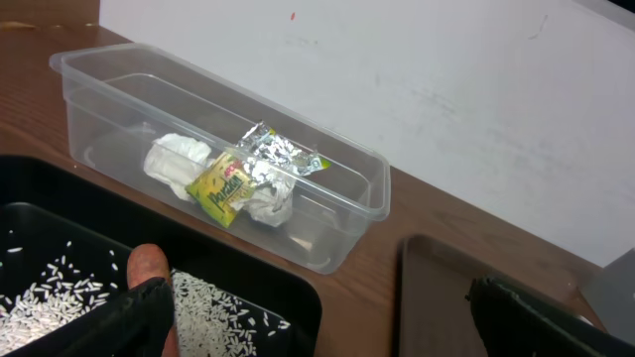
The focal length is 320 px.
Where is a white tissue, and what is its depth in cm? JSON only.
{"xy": [175, 164], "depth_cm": 28.9}
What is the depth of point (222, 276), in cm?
26.5
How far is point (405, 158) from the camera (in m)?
0.615
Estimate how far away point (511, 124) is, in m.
0.551
